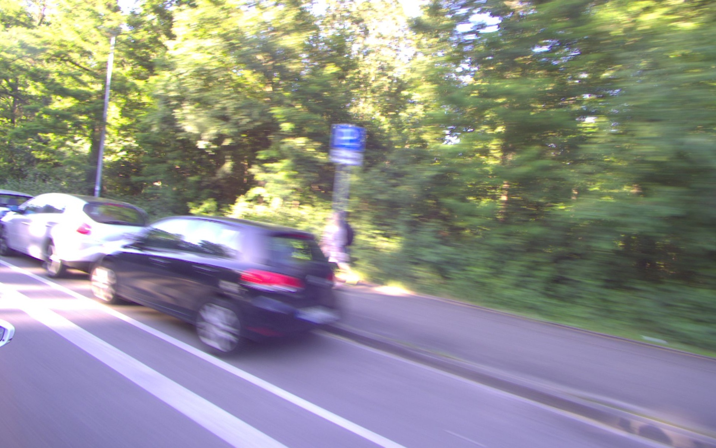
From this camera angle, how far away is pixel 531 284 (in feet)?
28.6

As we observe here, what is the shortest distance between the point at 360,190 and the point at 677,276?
7.96m

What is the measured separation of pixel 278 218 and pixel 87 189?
1379 centimetres

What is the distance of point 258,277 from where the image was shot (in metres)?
3.91

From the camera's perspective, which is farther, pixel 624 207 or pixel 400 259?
pixel 400 259

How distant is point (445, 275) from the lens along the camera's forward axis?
9.41 meters

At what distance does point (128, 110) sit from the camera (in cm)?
2039

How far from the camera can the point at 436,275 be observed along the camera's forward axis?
9.30 metres

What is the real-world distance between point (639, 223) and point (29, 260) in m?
11.8

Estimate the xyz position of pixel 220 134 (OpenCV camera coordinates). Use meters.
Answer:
(-5.05, -3.44, 13.31)

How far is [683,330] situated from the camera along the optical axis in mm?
6396

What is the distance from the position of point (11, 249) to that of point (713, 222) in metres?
14.1

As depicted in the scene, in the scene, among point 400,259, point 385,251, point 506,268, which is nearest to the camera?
point 506,268

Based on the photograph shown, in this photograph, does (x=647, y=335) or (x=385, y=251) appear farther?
(x=385, y=251)

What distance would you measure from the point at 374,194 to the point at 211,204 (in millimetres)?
7893

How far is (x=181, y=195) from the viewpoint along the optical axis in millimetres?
19603

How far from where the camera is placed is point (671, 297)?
7096mm

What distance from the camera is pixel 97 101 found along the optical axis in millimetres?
17198

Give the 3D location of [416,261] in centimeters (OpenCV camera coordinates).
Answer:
(152, 71, 982)

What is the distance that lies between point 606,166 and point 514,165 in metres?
2.01

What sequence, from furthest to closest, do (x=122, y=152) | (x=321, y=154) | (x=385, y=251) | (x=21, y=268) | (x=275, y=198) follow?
1. (x=122, y=152)
2. (x=275, y=198)
3. (x=321, y=154)
4. (x=385, y=251)
5. (x=21, y=268)

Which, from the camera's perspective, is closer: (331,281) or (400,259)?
(331,281)

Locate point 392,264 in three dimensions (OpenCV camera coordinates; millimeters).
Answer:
(927, 827, 10229)
